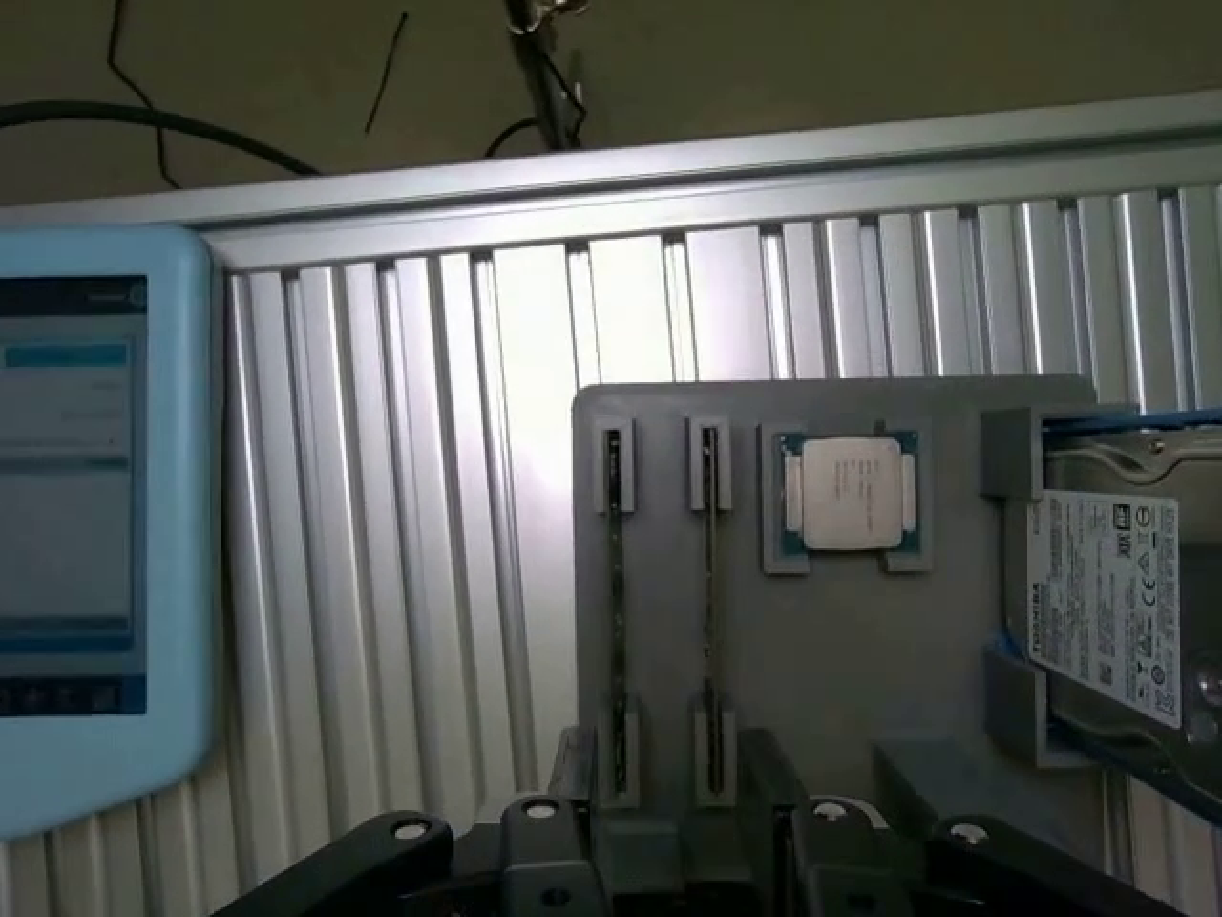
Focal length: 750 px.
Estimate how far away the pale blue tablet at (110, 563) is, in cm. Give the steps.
Physical size ≈ 21.4 cm
Endpoints: (110, 228), (110, 805)
Size in pixels = 805 - 228 = 577 px
Distance from the camera = focal length × physical size / size in pixels = 750 × 21.4 / 577 = 27.8 cm
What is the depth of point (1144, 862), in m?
0.302
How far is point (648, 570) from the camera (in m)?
0.298
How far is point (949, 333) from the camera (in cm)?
30.4
